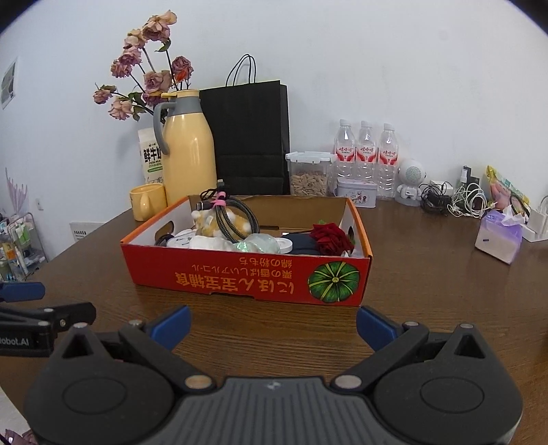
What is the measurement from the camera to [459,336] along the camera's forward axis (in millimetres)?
69

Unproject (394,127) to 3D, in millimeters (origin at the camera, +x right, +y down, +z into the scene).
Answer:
(339, -339, 610)

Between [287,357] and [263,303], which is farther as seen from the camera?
[263,303]

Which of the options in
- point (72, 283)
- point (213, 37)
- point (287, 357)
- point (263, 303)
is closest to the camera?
point (287, 357)

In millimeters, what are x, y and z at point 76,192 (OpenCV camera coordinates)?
(-1025, -284, 1001)

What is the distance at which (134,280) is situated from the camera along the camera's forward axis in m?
0.34

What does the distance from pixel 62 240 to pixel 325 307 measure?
65.97 inches

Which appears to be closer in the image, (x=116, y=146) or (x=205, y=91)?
(x=205, y=91)

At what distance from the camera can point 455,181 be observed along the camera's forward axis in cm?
65.0

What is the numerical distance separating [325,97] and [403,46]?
312 mm

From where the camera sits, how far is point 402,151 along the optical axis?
65.9 centimetres

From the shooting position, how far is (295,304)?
30.7 cm

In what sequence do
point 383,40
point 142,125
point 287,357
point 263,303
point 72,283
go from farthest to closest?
point 142,125 > point 383,40 > point 72,283 > point 263,303 > point 287,357

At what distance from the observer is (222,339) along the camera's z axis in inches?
10.21

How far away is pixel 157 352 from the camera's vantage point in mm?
67

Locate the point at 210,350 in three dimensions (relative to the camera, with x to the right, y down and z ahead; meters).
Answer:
(-0.067, 0.108, 0.245)

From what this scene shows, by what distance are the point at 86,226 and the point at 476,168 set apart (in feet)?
5.66

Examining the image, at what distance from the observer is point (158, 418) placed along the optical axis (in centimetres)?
4.0

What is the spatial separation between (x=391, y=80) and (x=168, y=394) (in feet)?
2.69

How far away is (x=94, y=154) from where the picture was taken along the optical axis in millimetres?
882

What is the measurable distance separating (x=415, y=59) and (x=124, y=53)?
81.3cm

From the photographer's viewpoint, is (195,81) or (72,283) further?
(195,81)

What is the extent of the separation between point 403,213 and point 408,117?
30.1cm
